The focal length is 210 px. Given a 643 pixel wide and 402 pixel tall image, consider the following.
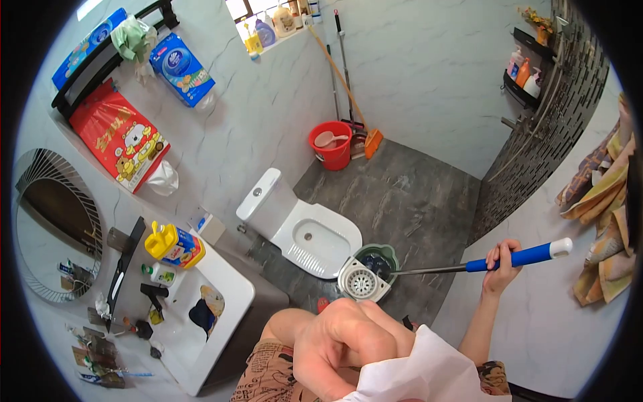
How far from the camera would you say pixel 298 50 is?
1087mm

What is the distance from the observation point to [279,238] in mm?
1402

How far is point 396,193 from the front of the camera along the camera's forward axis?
156.6 cm

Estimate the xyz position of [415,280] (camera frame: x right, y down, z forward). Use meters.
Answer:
(0.599, 0.532, 1.227)

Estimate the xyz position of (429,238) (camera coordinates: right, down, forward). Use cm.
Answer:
(74.0, 27.3, 134.8)

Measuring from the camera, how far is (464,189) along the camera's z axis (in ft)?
4.694

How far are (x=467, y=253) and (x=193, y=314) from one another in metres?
1.656

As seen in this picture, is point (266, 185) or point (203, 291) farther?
point (266, 185)

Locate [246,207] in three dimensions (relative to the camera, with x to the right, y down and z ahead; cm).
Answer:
(-48.2, 3.8, 116.5)

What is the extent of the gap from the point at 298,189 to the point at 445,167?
1280 mm

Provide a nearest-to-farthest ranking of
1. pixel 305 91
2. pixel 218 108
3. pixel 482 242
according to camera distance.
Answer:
pixel 218 108
pixel 482 242
pixel 305 91

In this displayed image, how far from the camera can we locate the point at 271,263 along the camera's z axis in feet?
4.996

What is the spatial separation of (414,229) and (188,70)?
5.362 ft

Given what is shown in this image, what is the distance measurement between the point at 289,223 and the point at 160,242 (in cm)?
93.5

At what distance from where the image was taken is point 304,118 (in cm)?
147.3

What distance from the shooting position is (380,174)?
1.658 m

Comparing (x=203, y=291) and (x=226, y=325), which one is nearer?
(x=226, y=325)

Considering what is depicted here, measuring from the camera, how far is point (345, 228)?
1.354 m

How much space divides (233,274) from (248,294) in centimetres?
10.6

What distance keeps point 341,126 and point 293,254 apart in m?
1.022

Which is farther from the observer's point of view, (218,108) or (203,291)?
(218,108)

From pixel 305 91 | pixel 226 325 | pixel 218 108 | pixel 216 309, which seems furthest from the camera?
pixel 305 91

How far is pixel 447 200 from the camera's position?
4.752 feet
